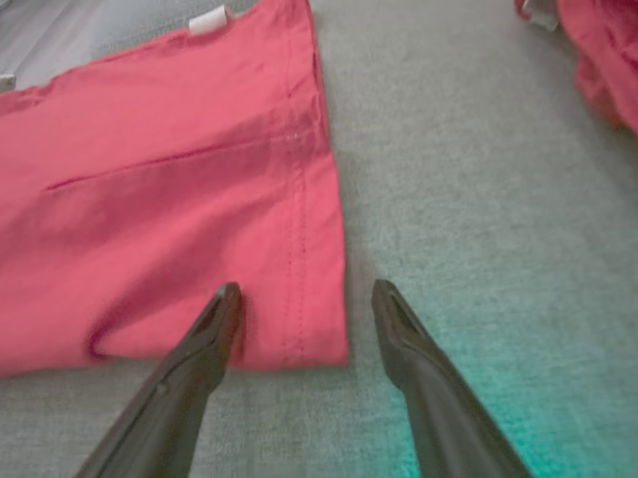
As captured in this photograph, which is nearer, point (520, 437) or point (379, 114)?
point (520, 437)

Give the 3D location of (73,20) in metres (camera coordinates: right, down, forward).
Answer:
(-1.254, -1.124, 1.636)

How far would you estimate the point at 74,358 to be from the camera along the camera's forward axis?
9.9cm

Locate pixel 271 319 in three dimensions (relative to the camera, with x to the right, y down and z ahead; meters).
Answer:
(-0.014, 0.025, 0.097)

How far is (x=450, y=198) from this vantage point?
11.7 centimetres

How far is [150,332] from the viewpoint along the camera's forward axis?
10.1 centimetres

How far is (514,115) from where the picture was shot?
0.438ft

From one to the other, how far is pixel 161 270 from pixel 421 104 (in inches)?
4.87

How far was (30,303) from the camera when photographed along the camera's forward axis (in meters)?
0.109

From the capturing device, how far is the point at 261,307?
0.331 ft

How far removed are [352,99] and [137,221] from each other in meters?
0.106

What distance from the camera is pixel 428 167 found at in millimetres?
125

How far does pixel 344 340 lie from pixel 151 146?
130 mm

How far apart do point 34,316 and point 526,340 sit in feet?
0.518

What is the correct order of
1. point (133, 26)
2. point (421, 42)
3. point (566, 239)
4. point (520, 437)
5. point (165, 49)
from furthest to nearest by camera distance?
1. point (133, 26)
2. point (165, 49)
3. point (421, 42)
4. point (566, 239)
5. point (520, 437)

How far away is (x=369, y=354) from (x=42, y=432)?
109 mm

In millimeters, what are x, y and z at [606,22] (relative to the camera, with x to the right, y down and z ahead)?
(97, -73, 115)

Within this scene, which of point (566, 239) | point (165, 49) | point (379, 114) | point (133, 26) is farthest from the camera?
point (133, 26)

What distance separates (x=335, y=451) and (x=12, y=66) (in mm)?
2205

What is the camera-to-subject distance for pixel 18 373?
0.347 ft

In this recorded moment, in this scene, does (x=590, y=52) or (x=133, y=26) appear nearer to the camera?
(x=590, y=52)

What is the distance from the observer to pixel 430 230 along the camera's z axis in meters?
0.111

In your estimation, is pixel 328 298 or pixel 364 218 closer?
pixel 328 298
